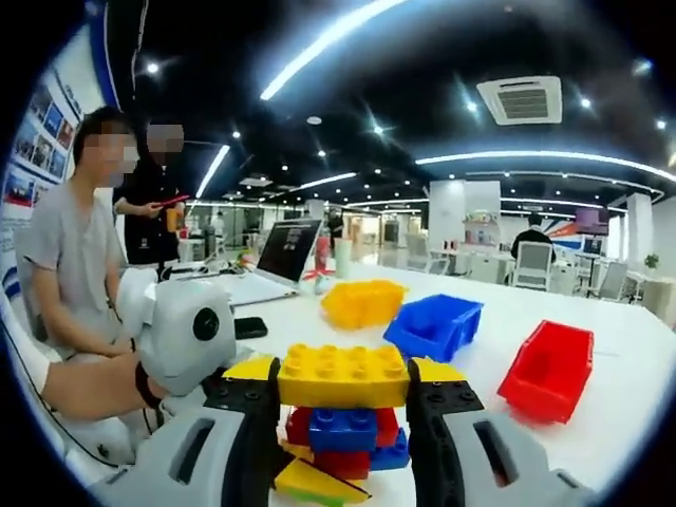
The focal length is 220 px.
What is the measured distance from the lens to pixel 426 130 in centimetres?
289.8

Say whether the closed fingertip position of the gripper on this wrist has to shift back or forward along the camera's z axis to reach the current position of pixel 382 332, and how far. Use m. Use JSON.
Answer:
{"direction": "forward", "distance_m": 0.313}

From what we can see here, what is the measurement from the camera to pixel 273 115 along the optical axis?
273.8 centimetres

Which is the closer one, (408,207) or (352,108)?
(352,108)

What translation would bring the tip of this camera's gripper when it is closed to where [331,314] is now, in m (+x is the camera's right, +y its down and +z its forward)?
(-0.036, 0.076, 0.355)

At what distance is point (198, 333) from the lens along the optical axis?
0.370ft

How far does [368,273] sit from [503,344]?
0.832 metres

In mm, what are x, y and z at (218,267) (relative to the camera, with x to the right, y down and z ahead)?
(-616, 62, 981)

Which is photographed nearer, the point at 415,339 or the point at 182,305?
the point at 182,305

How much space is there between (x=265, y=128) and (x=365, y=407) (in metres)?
3.932

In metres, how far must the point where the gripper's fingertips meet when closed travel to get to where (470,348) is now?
0.336

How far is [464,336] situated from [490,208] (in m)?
3.944

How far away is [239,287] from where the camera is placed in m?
0.681

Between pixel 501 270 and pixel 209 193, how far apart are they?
21.801 feet

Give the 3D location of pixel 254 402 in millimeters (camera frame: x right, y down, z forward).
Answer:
(-32, 53, 62)

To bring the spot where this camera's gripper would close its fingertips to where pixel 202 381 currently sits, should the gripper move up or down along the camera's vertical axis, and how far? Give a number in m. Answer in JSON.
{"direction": "down", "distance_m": 0.034}

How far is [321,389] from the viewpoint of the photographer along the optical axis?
85 mm

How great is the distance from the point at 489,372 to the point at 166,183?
1.667 metres

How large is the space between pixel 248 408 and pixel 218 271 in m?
1.023

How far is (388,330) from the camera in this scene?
1.183 ft

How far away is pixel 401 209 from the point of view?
16.534 ft

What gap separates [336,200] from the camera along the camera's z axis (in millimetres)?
5271

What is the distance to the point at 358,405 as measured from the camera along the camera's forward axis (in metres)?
0.084

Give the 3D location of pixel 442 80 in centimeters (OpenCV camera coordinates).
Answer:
(110.3, -193.2, 170.7)

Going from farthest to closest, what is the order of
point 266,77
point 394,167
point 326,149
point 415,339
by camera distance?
1. point 394,167
2. point 326,149
3. point 266,77
4. point 415,339

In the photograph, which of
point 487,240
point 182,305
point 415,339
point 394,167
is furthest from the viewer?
point 394,167

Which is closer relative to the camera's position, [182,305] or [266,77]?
[182,305]
